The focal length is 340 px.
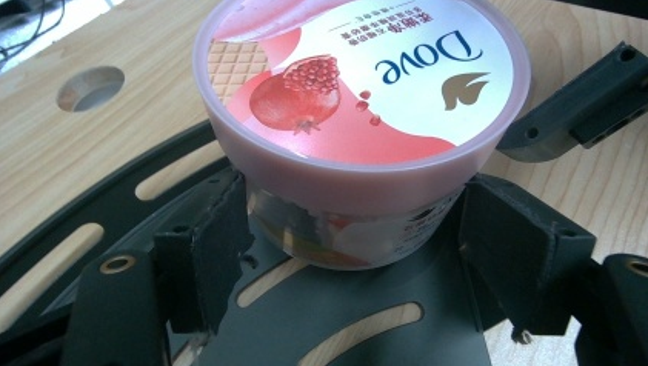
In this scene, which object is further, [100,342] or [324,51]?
[324,51]

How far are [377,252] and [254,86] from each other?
0.069 meters

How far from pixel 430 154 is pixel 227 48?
0.188ft

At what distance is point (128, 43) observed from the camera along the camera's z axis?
278 mm

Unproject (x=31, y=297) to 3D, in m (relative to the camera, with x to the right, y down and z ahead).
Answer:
(-0.129, 0.050, 0.146)

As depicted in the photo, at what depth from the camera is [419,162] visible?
6.5 cm

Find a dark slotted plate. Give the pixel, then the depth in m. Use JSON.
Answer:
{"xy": [360, 322], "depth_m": 0.139}

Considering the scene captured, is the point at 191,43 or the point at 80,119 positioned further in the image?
the point at 191,43

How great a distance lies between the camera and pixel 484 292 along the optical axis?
14.0cm

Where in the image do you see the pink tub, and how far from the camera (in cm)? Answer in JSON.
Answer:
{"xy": [360, 114], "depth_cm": 7.3}

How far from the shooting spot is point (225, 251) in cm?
7.9

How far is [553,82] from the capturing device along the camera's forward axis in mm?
210

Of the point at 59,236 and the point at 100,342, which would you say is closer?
the point at 100,342

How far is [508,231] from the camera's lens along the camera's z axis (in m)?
0.075

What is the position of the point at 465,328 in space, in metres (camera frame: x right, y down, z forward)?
(0.057, 0.059, 0.134)

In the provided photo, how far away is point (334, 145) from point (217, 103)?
2.9 cm

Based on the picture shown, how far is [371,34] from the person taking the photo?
0.292 feet

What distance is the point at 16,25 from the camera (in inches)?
57.94

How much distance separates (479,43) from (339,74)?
0.051 m
